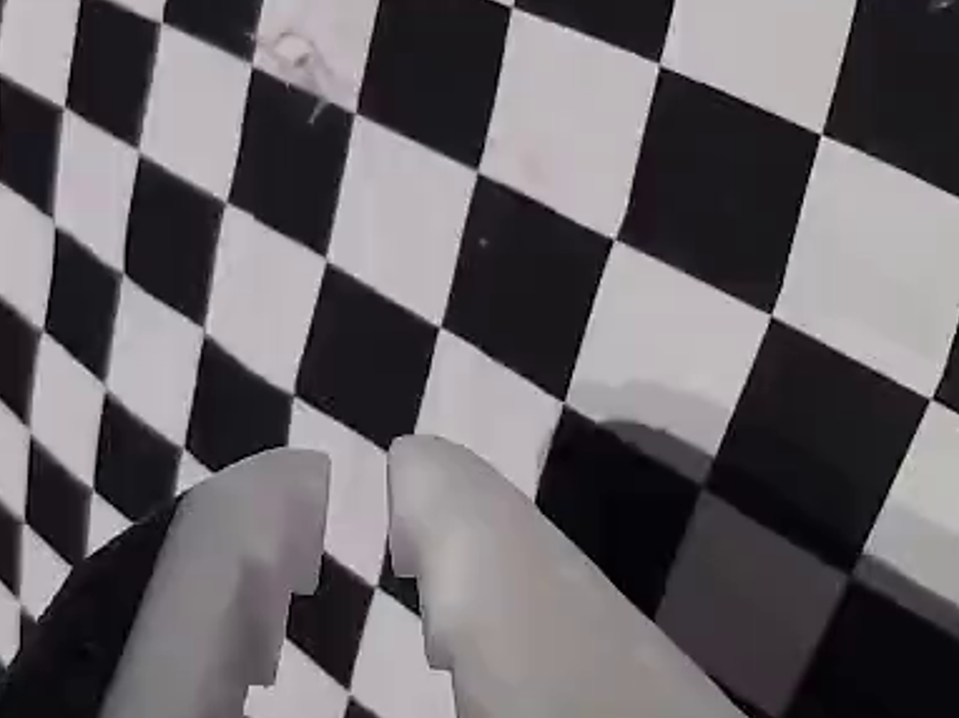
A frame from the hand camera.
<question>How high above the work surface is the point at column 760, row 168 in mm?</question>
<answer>0 mm</answer>
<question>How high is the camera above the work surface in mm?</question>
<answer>125 mm</answer>
